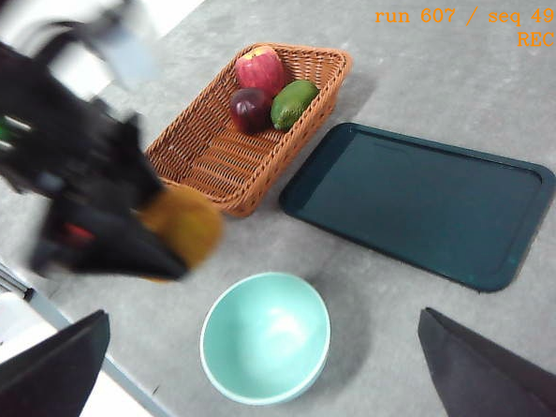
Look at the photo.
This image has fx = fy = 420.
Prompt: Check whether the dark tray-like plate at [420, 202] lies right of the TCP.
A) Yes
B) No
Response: A

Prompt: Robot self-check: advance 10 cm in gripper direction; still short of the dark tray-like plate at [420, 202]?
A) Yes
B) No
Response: A

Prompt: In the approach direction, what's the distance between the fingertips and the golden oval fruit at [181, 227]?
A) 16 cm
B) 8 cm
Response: A

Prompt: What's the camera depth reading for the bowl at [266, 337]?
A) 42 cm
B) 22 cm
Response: A

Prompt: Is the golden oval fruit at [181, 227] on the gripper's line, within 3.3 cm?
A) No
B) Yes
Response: A

